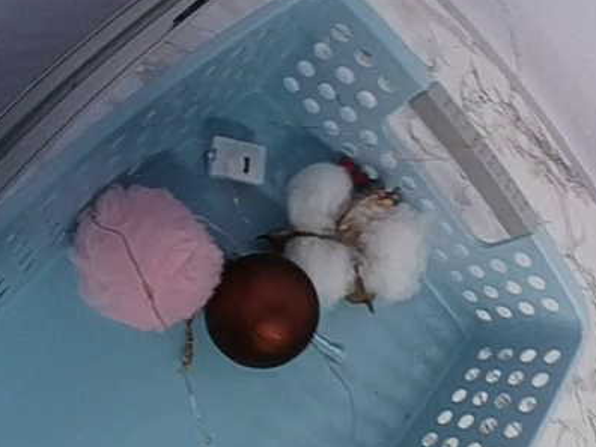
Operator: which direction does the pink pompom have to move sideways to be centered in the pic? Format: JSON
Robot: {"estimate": "right"}
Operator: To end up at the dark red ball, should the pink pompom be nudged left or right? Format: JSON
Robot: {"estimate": "right"}
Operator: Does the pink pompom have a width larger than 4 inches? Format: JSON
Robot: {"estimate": false}
